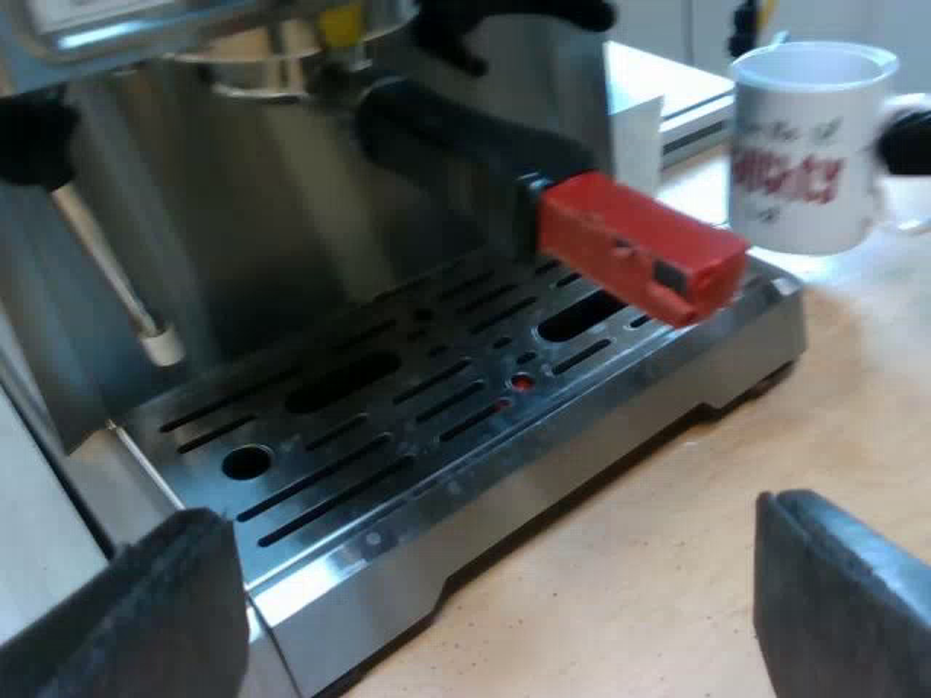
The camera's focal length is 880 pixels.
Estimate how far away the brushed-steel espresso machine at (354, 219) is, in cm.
41.2
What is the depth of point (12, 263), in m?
0.311
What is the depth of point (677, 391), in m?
0.388
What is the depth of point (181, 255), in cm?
34.6
